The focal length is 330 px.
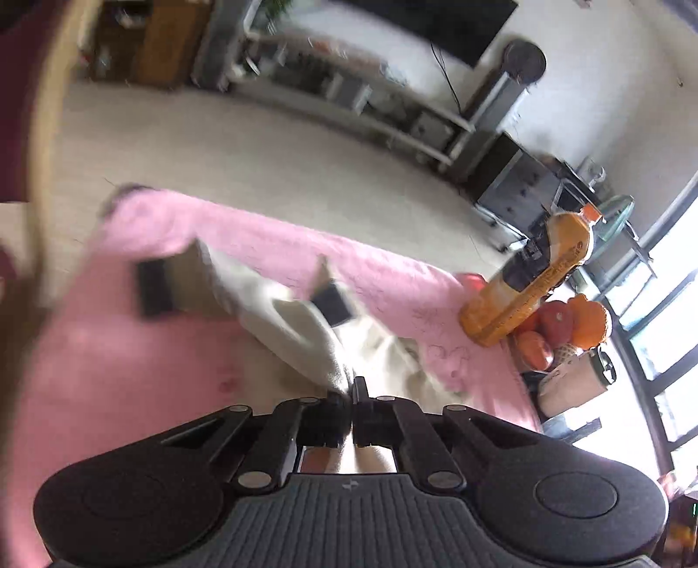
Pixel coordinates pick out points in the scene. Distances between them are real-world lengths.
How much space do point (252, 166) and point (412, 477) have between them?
151.4cm

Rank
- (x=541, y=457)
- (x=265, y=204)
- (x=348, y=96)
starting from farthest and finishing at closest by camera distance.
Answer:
(x=348, y=96)
(x=265, y=204)
(x=541, y=457)

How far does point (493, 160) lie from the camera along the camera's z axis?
217.3 centimetres

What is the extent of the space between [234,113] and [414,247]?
1.332 m

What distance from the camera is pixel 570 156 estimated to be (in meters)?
2.225

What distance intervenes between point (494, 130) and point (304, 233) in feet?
7.443

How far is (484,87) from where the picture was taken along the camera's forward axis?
1915 mm

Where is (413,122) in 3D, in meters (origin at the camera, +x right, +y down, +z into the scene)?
(0.455, -1.359, 2.118)

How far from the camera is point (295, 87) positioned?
6.077 feet

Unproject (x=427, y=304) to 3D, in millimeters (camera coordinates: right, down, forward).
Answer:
(128, -3, 546)

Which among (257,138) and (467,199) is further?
(467,199)

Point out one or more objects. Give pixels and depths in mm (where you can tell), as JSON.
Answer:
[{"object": "orange drink bottle", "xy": [537, 280], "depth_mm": 442}, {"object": "pink towel", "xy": [131, 372], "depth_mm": 266}, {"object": "cream garment", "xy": [306, 337]}]

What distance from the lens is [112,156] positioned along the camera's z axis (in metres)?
0.996

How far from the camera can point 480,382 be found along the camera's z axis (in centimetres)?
47.5

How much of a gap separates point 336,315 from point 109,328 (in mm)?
253

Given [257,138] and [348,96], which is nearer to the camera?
[257,138]

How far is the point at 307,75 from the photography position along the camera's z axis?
181.5 centimetres

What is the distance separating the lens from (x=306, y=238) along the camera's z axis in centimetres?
51.1
